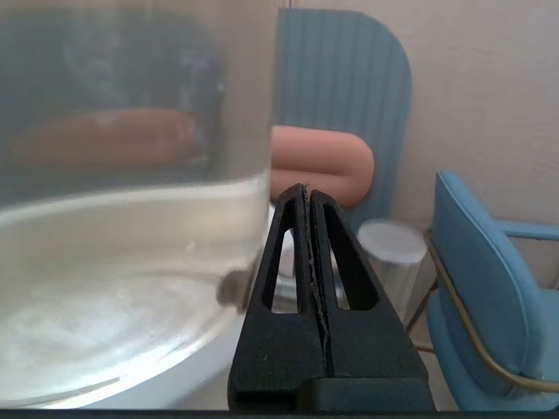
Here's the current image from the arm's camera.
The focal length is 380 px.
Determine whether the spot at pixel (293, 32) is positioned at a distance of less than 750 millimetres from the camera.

No

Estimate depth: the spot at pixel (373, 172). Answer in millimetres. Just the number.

1113

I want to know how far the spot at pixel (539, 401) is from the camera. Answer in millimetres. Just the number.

719

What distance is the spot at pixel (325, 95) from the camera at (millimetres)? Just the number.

1039

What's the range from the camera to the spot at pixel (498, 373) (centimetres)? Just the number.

67.8

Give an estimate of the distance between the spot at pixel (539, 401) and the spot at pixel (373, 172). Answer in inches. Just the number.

25.6

